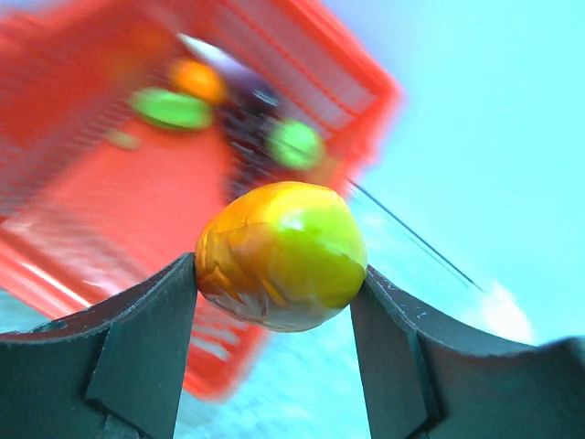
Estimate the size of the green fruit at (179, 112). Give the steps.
Physical span ≈ 12.6 cm
Edge pixels: (130, 100), (212, 120)
Apparent span = √((212 − 130)² + (120 − 100)²) = 84 px
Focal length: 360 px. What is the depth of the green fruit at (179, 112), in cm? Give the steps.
Distance = focal length × physical span ÷ apparent span = 360 × 12.6 ÷ 84 = 54.0 cm
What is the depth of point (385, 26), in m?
0.46
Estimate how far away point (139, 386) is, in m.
0.09
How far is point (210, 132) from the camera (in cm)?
59.4
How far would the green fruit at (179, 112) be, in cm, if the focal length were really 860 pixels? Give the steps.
Distance = focal length × physical span ÷ apparent span = 860 × 12.6 ÷ 84 = 129.0 cm
